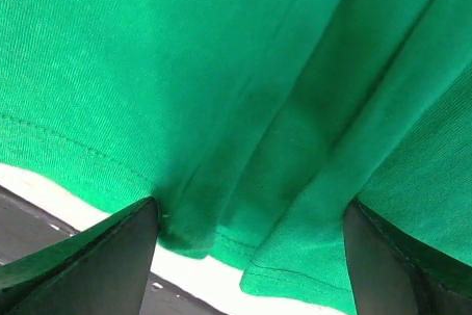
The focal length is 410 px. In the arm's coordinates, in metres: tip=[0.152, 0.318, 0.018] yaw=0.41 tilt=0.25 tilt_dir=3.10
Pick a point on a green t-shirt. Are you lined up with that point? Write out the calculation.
Green t-shirt: at (256, 70)
Where the gripper would land: (251, 199)
Error right in the image ≈ 0.002 m
Error up in the image ≈ 0.053 m
Image right, in the arm's axes = (cos(yaw), sin(yaw)) = (cos(0.41), sin(0.41)) = (0.917, 0.399)
Image up, in the arm's axes = (-sin(yaw), cos(yaw)) = (-0.399, 0.917)
Move = error right × image right + error up × image up = 0.002 × (0.917, 0.399) + 0.053 × (-0.399, 0.917) = (-0.019, 0.049) m
Goal = tip + move = (0.152, 0.318) + (-0.019, 0.049) = (0.133, 0.367) m
Length of the move = √((-0.019)² + 0.049²) = 0.053 m
Lined up (within 0.02 m)? 0.053 ≥ 0.02, so no
